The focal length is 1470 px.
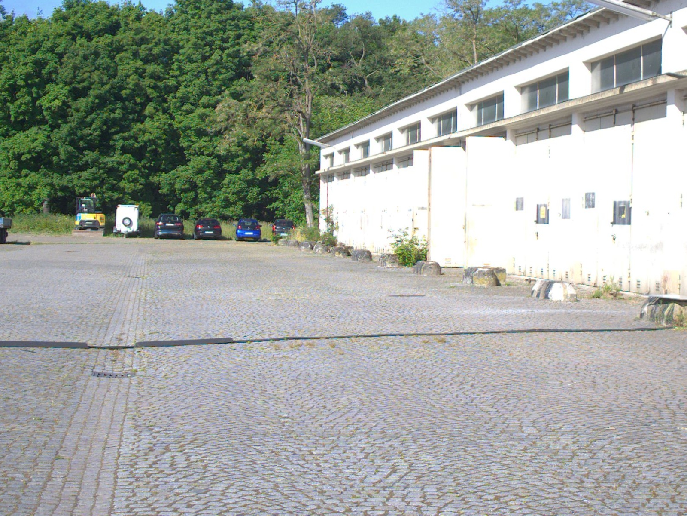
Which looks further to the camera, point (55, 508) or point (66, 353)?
point (66, 353)

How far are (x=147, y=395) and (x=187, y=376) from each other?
1591mm

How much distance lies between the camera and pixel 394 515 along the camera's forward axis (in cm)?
778

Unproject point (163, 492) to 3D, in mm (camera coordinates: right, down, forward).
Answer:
(-1019, 1315, 8342)

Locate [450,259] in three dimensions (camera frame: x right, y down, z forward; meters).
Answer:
(3.16, 0.03, 43.47)

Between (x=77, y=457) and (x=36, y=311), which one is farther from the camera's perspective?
(x=36, y=311)

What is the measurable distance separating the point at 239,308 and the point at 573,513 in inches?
685

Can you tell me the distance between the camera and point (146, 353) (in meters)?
17.2

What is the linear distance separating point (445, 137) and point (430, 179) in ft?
12.2

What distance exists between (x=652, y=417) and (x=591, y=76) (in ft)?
70.0

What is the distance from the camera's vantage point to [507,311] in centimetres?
2338

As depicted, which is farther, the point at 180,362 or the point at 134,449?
the point at 180,362

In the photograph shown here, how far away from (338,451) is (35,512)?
2682 millimetres

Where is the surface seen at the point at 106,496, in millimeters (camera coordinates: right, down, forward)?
(-1343, 1343, 8338)

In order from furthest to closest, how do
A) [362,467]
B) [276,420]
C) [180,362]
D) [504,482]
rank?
[180,362] > [276,420] > [362,467] > [504,482]

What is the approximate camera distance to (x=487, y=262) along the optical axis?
38.2 m

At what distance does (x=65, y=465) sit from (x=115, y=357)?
24.3 feet

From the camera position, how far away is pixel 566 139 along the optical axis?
34.3 m

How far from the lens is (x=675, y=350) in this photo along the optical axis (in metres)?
16.8

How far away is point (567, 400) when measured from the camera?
40.3 ft

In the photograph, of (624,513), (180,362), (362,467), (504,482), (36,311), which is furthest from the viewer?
(36,311)

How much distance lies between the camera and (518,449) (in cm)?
981

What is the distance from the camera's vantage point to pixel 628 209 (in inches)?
1167
